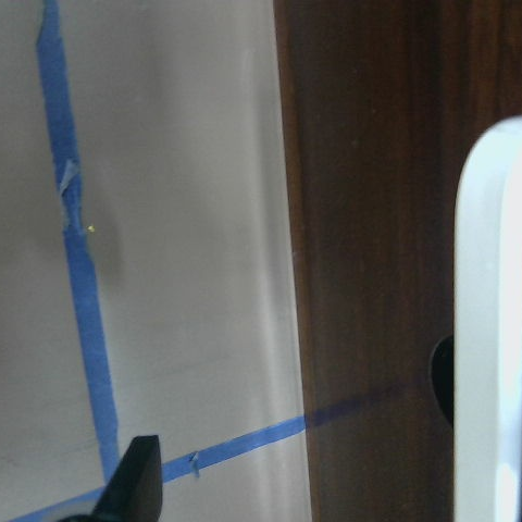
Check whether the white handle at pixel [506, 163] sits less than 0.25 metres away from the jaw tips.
Yes.

